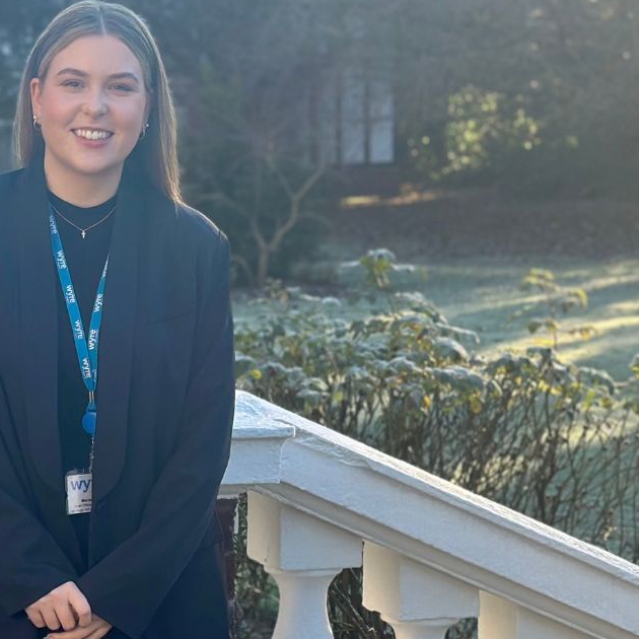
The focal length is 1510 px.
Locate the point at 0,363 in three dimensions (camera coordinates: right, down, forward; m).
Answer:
(-0.45, 0.06, 2.14)

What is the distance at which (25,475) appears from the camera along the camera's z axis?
2.14 m

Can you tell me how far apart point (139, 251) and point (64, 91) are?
0.90 ft

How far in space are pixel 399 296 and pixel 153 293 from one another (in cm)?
386

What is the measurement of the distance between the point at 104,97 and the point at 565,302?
4.41 meters

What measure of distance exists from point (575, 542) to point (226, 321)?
64 cm

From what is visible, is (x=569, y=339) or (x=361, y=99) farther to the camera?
(x=361, y=99)

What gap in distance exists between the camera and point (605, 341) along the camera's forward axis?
1345 centimetres

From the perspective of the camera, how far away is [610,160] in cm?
2835

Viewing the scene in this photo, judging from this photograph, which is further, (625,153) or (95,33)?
(625,153)

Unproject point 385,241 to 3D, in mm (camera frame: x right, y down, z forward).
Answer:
(1090, -1273, 24854)

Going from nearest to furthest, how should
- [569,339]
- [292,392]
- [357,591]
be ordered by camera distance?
[357,591]
[292,392]
[569,339]

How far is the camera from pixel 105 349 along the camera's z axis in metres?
2.16

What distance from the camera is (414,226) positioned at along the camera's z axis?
26288 millimetres

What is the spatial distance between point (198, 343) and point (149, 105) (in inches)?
16.3

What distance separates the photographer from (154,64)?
2.36m

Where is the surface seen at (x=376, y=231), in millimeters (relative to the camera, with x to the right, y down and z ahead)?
(978, -1499, 25867)

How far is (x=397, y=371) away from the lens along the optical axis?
4980 mm

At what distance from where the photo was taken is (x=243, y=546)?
134 inches

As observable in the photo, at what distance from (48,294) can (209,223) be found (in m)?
0.29

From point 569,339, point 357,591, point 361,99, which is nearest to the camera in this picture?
point 357,591

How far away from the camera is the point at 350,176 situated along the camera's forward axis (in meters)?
30.2

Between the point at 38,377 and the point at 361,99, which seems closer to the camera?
the point at 38,377
